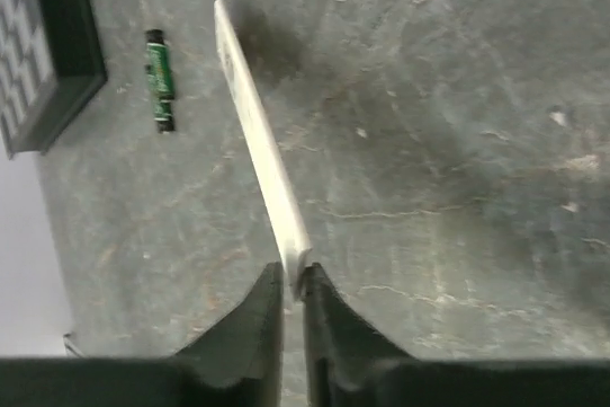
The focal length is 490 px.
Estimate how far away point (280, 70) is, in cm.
21.4
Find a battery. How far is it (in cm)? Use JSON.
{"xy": [157, 51], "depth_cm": 29.5}
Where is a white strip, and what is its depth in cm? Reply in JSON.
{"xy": [289, 231], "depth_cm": 15.0}
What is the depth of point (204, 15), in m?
0.254
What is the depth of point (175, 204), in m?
0.333
